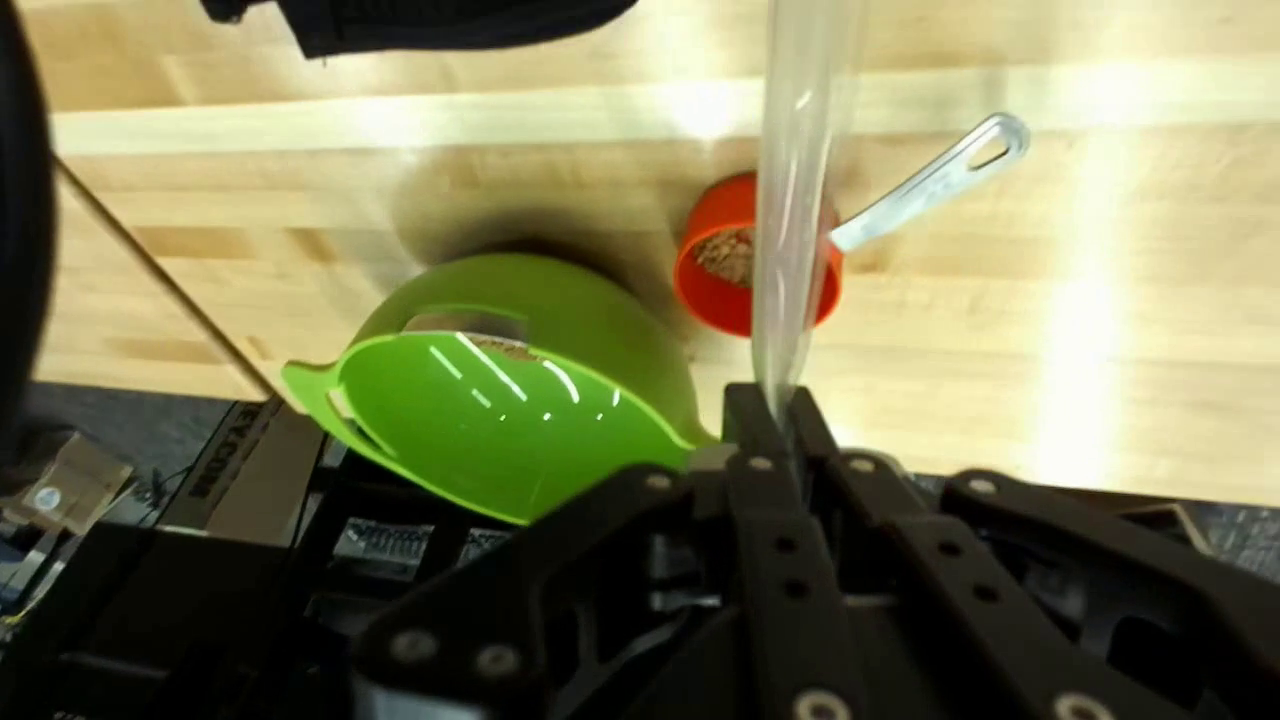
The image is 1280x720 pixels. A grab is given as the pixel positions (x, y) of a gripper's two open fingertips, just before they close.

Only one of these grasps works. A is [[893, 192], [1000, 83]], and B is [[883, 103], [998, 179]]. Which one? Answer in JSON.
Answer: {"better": "B", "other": "finger_hits_object"}

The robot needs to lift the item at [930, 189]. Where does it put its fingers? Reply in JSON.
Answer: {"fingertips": [[858, 121], [989, 182]]}

